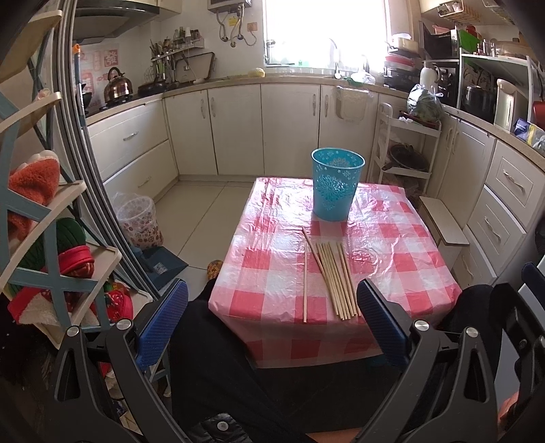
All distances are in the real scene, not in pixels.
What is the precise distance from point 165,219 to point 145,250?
32.8cm

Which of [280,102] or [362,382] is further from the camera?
[280,102]

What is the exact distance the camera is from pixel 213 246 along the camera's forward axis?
3.553ft

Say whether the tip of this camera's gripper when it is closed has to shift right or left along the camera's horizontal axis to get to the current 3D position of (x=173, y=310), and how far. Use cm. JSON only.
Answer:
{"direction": "left", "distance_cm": 5.0}

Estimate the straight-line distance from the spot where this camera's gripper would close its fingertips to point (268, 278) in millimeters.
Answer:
270

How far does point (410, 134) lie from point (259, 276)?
4.356 ft

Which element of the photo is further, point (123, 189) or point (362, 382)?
point (123, 189)

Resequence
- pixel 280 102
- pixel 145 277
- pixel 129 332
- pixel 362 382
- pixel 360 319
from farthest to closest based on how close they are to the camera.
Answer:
pixel 280 102 > pixel 145 277 > pixel 362 382 > pixel 360 319 > pixel 129 332

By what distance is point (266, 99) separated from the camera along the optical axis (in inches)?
45.94

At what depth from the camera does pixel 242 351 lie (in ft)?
1.105

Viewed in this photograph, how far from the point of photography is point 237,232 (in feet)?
1.611

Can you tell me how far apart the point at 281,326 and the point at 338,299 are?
0.112 meters

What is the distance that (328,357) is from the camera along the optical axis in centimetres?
35.4

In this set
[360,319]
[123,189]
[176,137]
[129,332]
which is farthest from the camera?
[176,137]

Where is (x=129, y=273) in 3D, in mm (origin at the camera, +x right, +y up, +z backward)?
(-479, -177, -578)

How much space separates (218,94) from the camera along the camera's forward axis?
1181 mm

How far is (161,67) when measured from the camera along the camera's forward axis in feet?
4.384

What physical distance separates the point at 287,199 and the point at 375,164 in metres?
0.906

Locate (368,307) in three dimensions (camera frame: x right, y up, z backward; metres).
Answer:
(0.051, -0.045, -0.094)

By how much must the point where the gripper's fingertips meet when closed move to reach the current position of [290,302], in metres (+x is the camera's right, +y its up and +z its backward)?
(0.033, -0.107, -0.214)

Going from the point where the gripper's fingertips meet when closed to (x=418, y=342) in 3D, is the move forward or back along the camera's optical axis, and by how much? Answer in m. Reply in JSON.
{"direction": "back", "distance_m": 0.077}

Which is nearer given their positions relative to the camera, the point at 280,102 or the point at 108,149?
the point at 108,149

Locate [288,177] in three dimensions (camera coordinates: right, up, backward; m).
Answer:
(0.124, 0.320, -1.493)

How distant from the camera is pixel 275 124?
126.3cm

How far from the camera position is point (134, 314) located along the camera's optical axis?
0.395m

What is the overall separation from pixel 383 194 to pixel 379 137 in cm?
75.2

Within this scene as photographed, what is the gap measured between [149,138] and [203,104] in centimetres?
45.0
